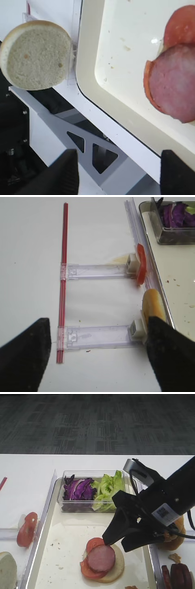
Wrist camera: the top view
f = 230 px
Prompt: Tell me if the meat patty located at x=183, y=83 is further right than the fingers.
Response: yes

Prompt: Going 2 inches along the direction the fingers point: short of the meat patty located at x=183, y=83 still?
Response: yes

